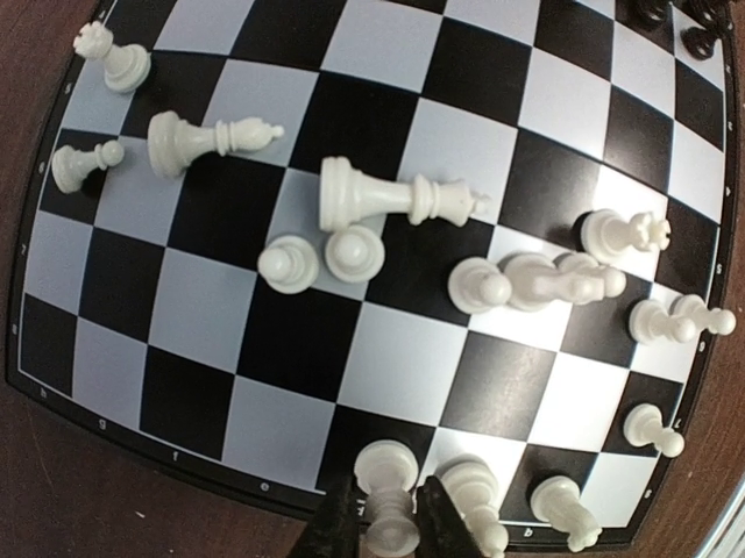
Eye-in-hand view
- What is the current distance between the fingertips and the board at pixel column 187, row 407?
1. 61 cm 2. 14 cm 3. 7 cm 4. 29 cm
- 3.
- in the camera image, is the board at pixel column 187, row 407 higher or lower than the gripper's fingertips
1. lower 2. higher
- 2.
